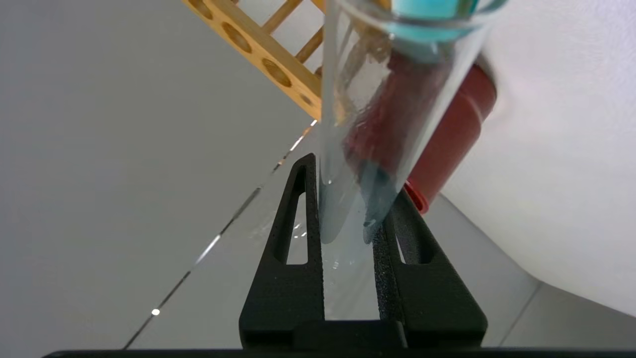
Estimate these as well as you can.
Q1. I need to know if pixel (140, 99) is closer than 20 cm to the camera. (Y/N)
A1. N.

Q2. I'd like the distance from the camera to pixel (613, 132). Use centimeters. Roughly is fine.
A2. 18 cm.

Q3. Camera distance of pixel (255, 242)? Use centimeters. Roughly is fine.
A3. 40 cm.

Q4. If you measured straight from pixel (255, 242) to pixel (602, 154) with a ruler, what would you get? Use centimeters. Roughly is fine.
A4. 33 cm.

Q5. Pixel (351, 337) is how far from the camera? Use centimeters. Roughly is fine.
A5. 6 cm.

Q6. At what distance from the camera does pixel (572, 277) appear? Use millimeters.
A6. 375 mm.

